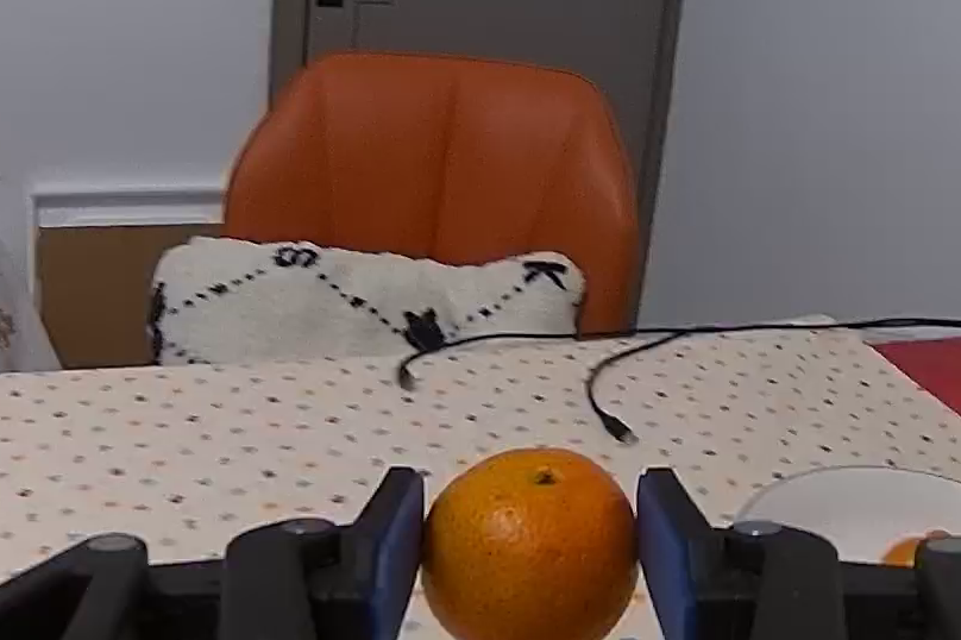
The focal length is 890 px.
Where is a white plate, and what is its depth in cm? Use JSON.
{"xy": [864, 512], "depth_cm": 45.3}
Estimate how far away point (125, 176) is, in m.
1.628
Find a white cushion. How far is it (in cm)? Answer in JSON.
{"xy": [230, 302], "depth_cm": 88.9}
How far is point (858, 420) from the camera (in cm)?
60.4
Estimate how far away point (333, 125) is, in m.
1.015
